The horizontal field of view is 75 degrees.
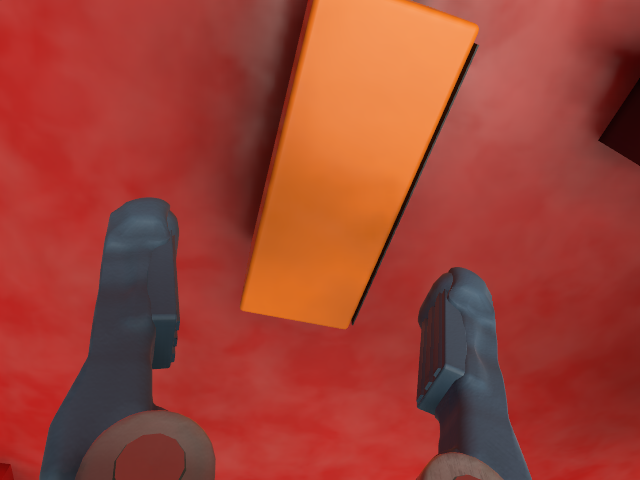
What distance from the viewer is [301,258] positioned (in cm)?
16.8

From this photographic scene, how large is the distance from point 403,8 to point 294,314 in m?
0.12

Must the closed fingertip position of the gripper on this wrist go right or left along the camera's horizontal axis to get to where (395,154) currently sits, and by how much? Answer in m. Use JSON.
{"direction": "right", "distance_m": 0.029}

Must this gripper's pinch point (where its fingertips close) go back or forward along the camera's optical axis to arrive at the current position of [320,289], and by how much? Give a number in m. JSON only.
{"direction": "forward", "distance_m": 0.054}

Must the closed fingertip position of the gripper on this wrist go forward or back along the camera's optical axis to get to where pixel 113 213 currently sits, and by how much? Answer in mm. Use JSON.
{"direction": "back", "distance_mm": 21}

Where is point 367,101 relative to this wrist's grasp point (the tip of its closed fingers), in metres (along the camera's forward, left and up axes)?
(0.012, -0.019, 0.051)

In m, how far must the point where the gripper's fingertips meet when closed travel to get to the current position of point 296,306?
0.06

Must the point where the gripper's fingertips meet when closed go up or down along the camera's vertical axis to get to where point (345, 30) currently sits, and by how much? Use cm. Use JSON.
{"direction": "up", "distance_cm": 6.8}

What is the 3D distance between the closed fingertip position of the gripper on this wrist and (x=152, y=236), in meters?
0.04

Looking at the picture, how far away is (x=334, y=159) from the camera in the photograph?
0.14 m

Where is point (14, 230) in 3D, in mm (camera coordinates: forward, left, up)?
(220, 160, 5)

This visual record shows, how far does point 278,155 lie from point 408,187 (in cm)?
4.8

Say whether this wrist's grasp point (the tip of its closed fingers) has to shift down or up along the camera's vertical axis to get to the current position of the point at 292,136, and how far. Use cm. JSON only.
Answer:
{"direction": "up", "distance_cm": 4.1}

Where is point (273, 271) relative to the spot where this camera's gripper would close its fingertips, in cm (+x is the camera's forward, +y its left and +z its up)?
(4.8, 1.6, -0.6)

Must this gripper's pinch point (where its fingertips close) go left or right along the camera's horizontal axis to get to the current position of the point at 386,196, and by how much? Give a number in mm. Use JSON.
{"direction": "right", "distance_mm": 28}

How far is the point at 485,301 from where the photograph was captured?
11.4 centimetres

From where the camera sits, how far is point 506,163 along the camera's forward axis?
20.8cm

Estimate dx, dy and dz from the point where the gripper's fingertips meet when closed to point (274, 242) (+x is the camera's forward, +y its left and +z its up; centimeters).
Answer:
(4.0, 1.4, 0.6)

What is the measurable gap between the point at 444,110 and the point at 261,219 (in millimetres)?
75

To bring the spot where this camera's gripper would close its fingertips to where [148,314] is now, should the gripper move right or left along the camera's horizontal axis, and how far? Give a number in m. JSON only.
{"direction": "left", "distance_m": 0.029}
